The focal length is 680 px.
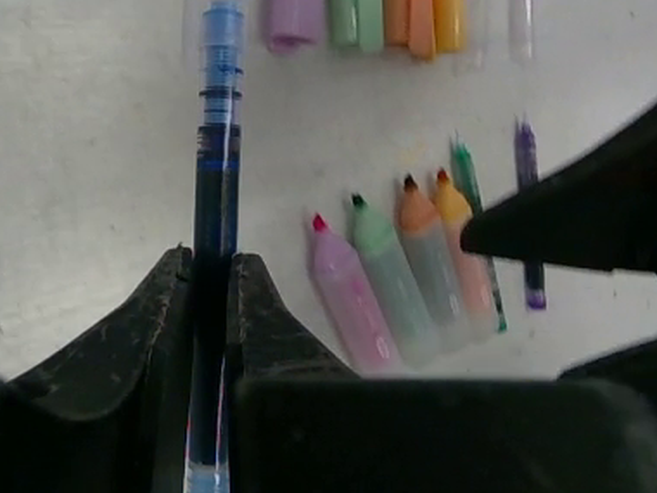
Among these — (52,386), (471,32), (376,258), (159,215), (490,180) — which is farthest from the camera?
(490,180)

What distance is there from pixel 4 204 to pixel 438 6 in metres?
0.23

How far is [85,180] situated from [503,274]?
26.9cm

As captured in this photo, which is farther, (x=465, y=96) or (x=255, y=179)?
(x=465, y=96)

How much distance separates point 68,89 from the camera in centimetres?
23.7

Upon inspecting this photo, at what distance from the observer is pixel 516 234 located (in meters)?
0.22

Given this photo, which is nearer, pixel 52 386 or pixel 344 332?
pixel 52 386

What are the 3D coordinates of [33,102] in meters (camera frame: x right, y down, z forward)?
(-0.106, -0.051, 0.230)

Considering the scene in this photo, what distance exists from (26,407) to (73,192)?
0.723ft

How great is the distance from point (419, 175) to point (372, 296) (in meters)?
0.07

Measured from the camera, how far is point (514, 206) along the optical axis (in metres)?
0.22

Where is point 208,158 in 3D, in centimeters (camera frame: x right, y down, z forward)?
(-2.6, -1.9, 14.3)

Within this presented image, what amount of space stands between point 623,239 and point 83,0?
0.672ft

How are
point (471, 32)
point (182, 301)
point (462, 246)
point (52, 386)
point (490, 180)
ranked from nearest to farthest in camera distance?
1. point (52, 386)
2. point (182, 301)
3. point (462, 246)
4. point (471, 32)
5. point (490, 180)

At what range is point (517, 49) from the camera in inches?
16.15

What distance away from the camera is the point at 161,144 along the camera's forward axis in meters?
0.27

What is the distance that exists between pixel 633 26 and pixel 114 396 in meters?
0.51

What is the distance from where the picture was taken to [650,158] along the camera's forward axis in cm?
21.5

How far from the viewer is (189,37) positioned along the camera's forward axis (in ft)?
0.88

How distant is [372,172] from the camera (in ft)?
1.13

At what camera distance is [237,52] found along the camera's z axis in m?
0.14

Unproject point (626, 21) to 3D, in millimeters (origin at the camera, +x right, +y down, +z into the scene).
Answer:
(206, -157, 488)

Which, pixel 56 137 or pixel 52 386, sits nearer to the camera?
pixel 52 386
